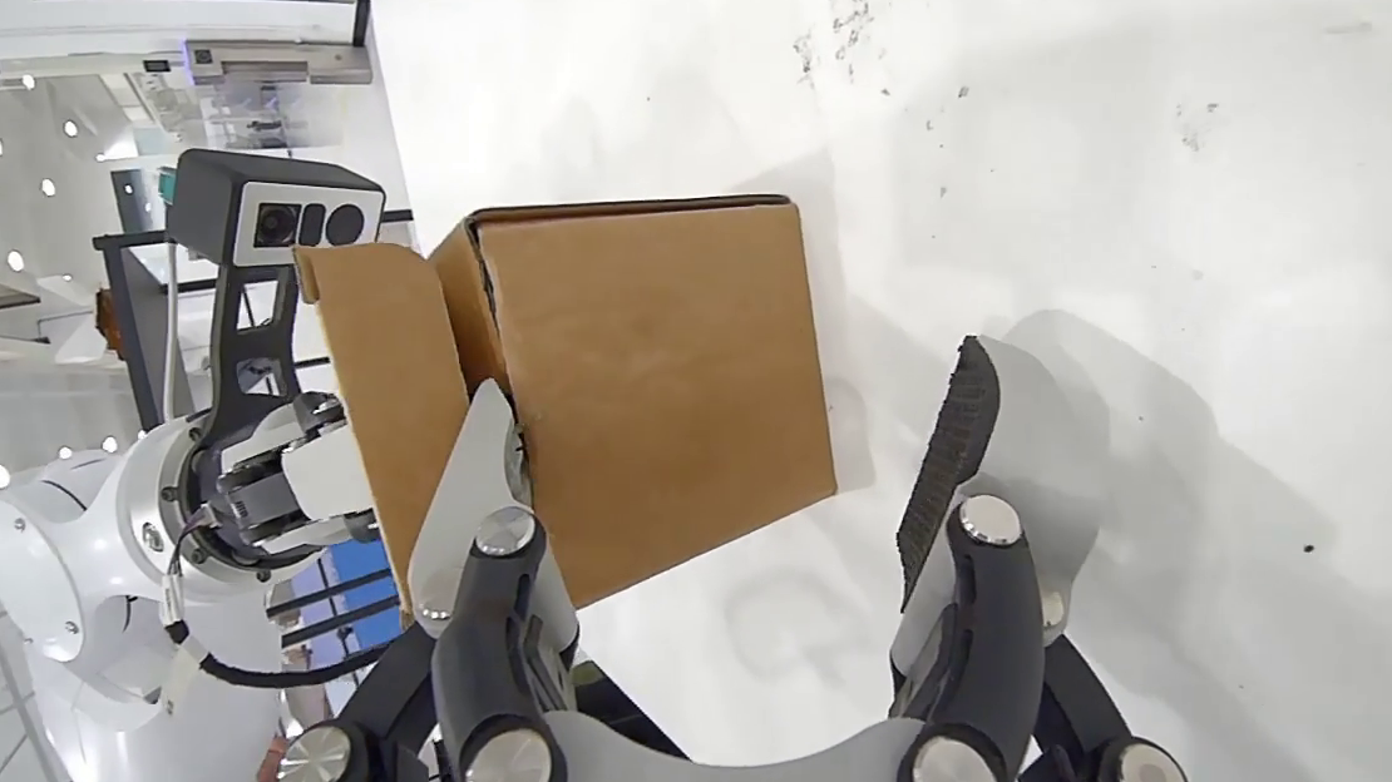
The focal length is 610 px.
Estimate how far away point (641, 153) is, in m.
0.224
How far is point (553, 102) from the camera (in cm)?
27.9
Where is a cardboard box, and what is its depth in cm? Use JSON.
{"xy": [647, 340], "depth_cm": 13.2}
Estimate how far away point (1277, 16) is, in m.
0.072
